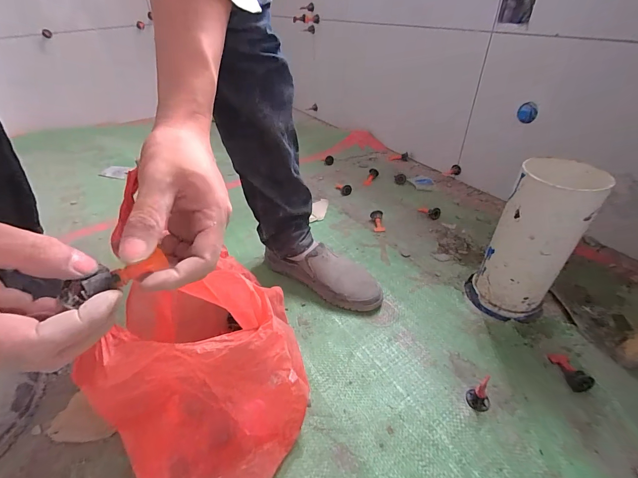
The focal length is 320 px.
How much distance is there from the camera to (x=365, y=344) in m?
0.557

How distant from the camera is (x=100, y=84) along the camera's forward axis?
147.2 cm

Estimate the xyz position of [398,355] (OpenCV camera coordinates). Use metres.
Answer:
(0.134, 0.197, 0.543)

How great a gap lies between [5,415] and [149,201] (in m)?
0.462

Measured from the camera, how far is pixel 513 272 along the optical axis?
53.3 centimetres

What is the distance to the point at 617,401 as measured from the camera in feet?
1.543

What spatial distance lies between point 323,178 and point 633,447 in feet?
2.836

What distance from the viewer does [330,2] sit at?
4.079ft

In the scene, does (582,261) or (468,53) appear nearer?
(582,261)

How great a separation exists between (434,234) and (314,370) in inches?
18.27

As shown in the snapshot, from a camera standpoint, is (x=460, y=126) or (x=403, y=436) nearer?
(x=403, y=436)

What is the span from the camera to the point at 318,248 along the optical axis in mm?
628

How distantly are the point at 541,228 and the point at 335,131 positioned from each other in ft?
3.560

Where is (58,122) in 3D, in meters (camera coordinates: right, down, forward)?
(-1.127, -0.506, 1.346)

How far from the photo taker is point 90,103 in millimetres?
1440

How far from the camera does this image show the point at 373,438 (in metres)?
0.444

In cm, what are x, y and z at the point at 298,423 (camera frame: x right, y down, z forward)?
(-2.8, 25.3, 43.9)

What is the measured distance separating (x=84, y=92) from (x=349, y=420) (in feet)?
5.745

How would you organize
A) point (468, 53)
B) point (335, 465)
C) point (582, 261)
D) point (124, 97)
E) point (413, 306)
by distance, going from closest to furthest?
1. point (335, 465)
2. point (413, 306)
3. point (582, 261)
4. point (468, 53)
5. point (124, 97)

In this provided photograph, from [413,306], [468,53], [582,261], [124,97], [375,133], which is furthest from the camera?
[124,97]

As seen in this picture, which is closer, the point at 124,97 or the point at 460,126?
the point at 460,126

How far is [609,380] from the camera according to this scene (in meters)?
0.499

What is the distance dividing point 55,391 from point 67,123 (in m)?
1.329
